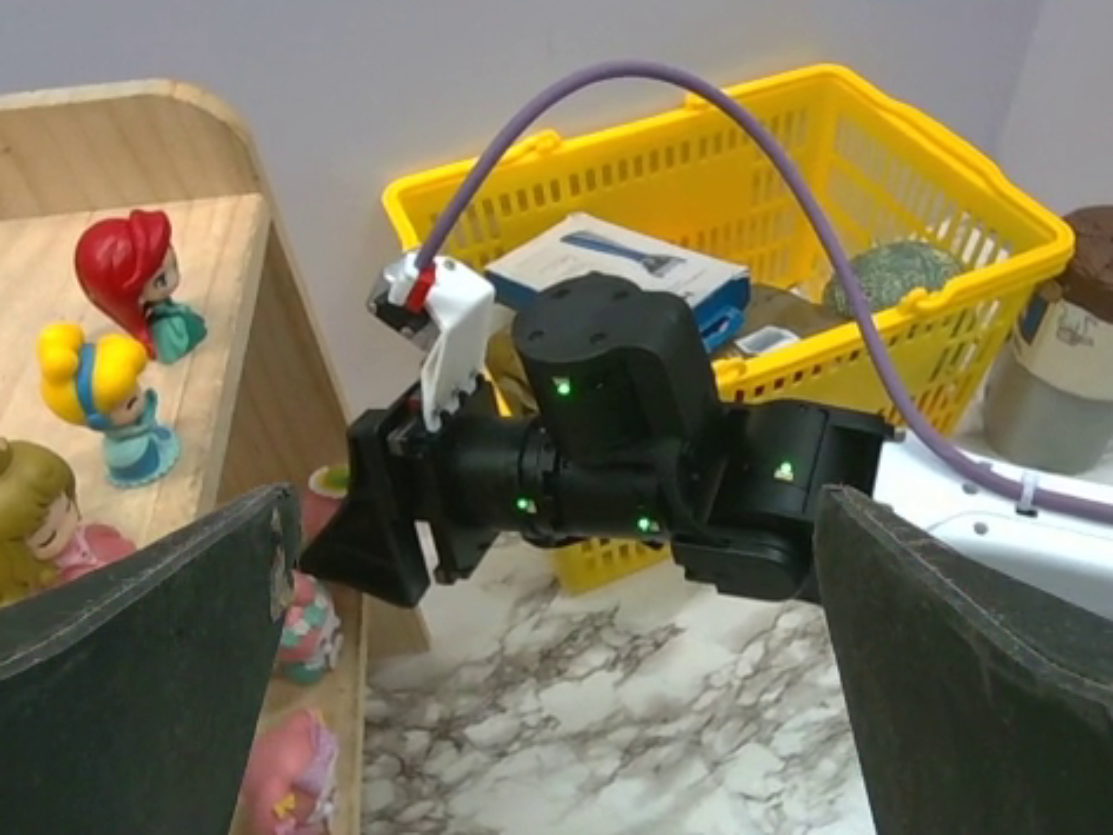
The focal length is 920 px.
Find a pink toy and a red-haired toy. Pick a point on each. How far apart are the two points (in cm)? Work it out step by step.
Pink toy: at (290, 770), depth ~ 39.3 cm
Red-haired toy: at (123, 257), depth ~ 31.6 cm
Gap in the image plane ~ 21.1 cm
Depth gap = 39.3 - 31.6 = 7.7 cm
Total distance = sqrt(gap in the image plane**2 + depth gap**2) = sqrt(21.1**2 + 7.7**2) = 22.5 cm
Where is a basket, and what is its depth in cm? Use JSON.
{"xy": [676, 175], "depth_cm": 85.5}
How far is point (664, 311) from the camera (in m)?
0.36
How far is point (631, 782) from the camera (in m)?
0.65
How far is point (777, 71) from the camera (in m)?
0.86
